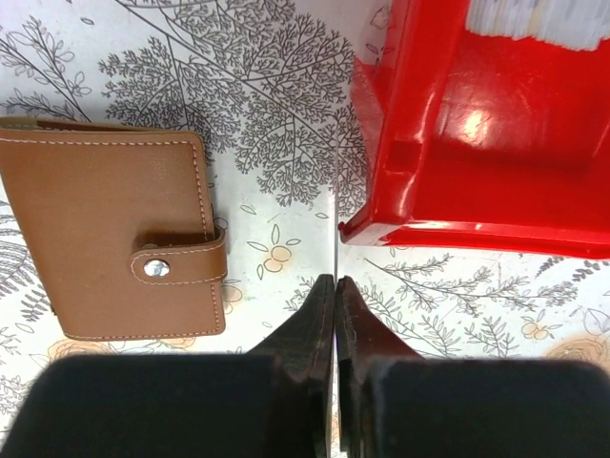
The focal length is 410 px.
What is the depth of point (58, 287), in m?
0.182
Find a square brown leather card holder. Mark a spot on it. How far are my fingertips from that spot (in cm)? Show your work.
Where the fingertips would meet: pixel (336, 284), depth ≈ 14.9 cm
Square brown leather card holder: pixel (106, 185), depth ≈ 15.6 cm
Ahead = object depth − fingertip depth = 15.6 − 14.9 = 0.7 cm
Right of the fingertips ≈ -8.8 cm
Down from the fingertips ≈ -3.7 cm
Distance = √(ahead² + right² + down²) = √(0.7² + (-8.8)² + (-3.7)²) = 9.6 cm
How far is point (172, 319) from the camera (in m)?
0.196
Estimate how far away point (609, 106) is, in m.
0.166
